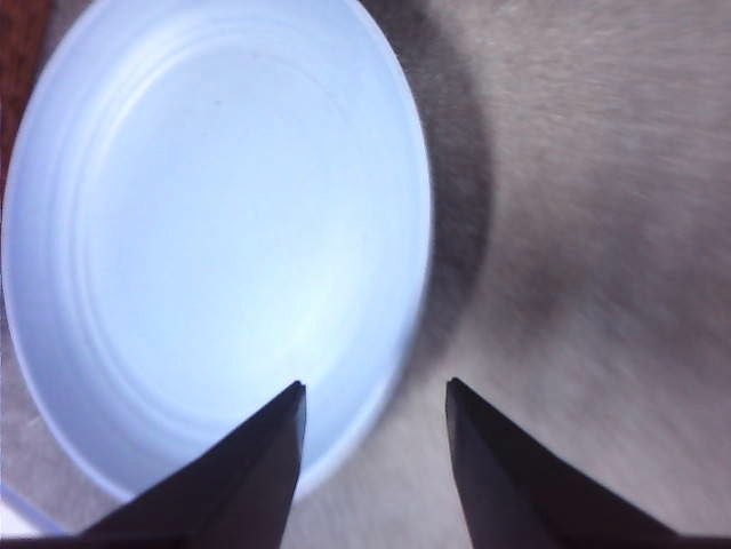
Input: Given 20 inches, is the blue plate at (217, 229) nearer the camera than that? True or false?
Output: True.
Input: I want the one farther from the camera, point (93, 297) or point (267, 324).
Output: Point (93, 297).
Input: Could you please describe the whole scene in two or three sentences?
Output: A pale blue, round plate or shallow dish with nothing in it rests on a mottled grey-brown surface, casting a dark shadow to its right. Two dark gripper fingers reach in from the bottom of the view, one of them overlapping the dish's lower edge. A dark reddish-brown strip shows in the top-left corner, and part of something pale is visible in the bottom-left corner.
Input: Figure out whether point (529, 296) or point (200, 73) is nearer the camera.
Output: Point (529, 296).
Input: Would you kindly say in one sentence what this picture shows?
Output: The picture shows a close, slightly blurry view of an empty light-blue dish on a grey-brown surface, with two dark gripper fingers in front of it.
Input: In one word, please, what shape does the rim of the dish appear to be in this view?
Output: Oval
